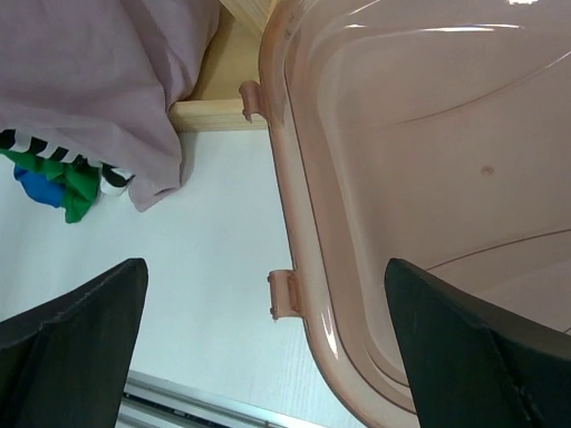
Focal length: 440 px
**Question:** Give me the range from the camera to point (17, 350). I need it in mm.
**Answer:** 73 mm

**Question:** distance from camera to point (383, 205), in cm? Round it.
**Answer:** 43 cm

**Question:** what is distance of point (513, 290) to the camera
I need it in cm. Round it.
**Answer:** 36 cm

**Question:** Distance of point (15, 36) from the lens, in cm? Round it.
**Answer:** 37 cm

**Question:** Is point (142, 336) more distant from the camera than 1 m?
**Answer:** nope

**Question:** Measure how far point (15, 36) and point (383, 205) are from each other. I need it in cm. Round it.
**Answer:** 37 cm

